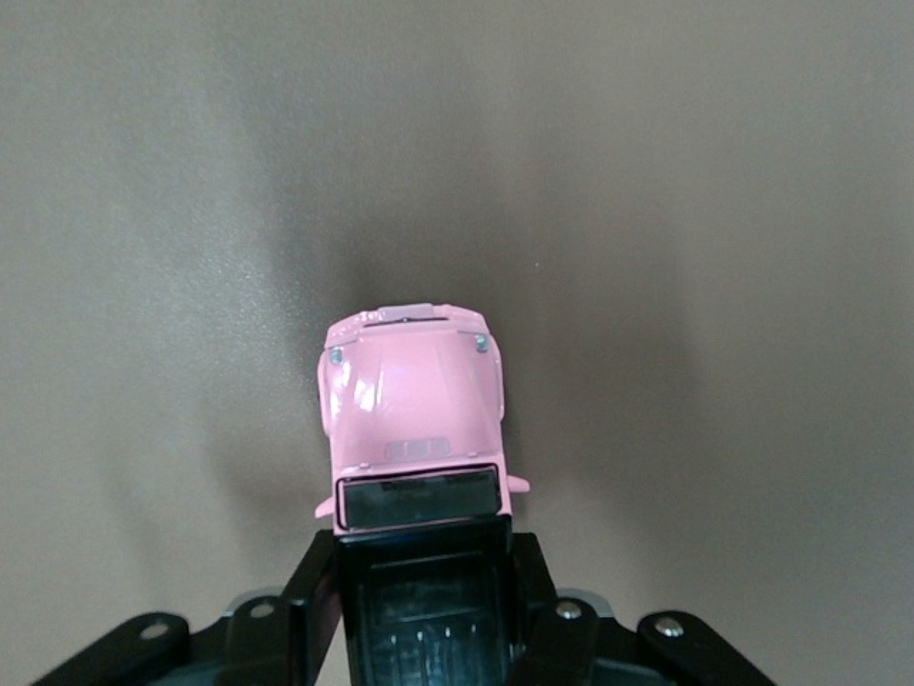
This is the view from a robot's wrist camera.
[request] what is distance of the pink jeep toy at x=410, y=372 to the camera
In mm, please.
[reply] 142 millimeters
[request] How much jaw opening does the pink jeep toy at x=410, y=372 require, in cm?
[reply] 4.8 centimeters
